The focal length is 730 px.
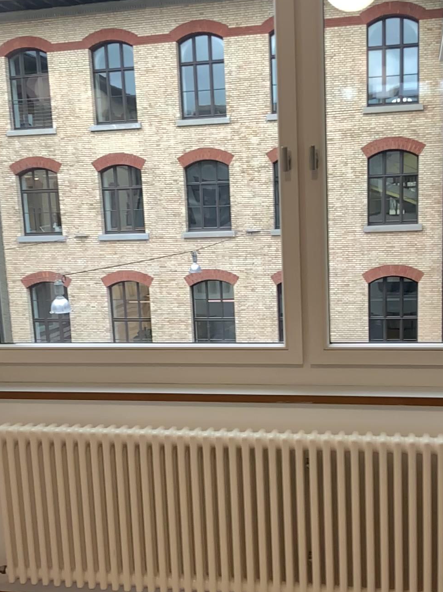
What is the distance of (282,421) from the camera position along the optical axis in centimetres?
250

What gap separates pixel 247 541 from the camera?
8.15 feet

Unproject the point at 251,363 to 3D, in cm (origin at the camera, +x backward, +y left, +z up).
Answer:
(-257, -11, -24)

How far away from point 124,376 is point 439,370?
44.2 inches

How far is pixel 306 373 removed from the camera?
8.29 ft

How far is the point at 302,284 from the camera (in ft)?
8.19

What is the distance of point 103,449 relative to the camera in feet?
8.38

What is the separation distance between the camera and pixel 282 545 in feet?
8.05

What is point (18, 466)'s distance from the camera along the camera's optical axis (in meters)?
2.67

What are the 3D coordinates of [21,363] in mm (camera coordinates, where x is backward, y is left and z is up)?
(-2777, 752, -254)

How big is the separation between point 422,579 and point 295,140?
1508mm

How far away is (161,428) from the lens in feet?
8.40

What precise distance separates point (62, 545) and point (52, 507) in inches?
5.8

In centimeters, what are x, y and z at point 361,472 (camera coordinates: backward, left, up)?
(-238, -46, -59)

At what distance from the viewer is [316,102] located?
243 centimetres
